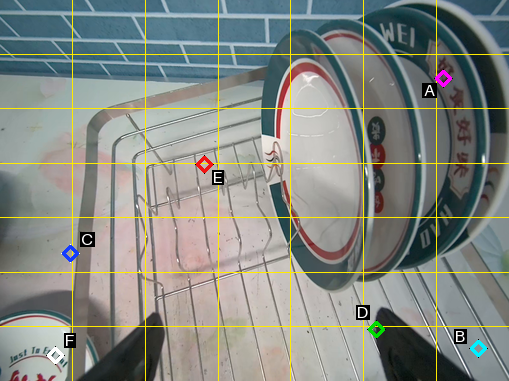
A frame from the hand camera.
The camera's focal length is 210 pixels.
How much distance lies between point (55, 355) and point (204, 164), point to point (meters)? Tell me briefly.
Best guess: 0.286 meters.

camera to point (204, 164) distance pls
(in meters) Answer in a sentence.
It's 0.347 meters away.

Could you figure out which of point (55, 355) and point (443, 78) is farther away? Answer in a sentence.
Point (55, 355) is further away.

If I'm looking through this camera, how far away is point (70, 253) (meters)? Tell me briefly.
0.313 meters or so.

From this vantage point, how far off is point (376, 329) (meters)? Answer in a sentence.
It's 0.085 meters away.

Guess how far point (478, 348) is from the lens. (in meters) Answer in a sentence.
That's 0.218 meters.

